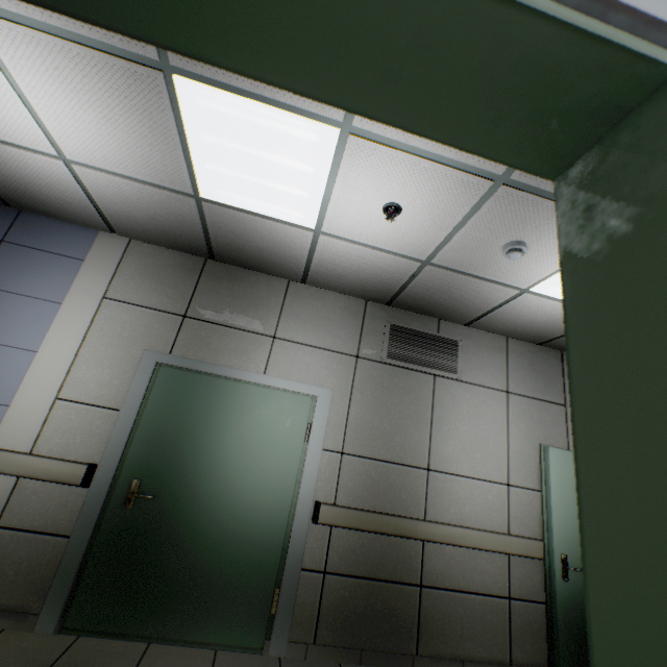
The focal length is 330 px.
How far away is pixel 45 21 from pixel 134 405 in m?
2.62

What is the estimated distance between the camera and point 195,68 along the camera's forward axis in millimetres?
1751

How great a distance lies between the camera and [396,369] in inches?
145

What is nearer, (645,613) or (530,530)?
(645,613)

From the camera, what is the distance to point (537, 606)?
10.6 feet

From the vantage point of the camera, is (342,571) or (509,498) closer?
(342,571)

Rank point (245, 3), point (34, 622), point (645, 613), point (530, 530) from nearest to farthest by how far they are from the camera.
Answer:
point (645, 613)
point (245, 3)
point (34, 622)
point (530, 530)

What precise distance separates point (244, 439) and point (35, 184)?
2903 millimetres

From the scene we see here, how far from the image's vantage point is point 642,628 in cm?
33

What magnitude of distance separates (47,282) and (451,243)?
3742 millimetres

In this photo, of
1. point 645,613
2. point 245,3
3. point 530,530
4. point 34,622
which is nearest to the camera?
point 645,613

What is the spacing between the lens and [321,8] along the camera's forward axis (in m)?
0.44

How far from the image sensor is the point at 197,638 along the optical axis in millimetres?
2605

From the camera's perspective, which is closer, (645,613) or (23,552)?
(645,613)

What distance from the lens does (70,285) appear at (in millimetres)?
3242

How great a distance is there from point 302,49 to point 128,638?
3.73 m

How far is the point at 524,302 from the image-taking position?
331 centimetres

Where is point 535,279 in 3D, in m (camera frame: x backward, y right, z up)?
(-2.93, 1.77, 0.47)

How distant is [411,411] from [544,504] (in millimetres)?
1587

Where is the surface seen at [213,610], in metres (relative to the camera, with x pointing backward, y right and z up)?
(-2.68, -0.97, -2.22)

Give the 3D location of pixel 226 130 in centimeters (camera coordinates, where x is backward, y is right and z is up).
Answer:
(-207, -66, 126)

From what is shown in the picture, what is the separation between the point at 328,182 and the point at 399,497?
2901 millimetres

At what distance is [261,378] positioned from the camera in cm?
332
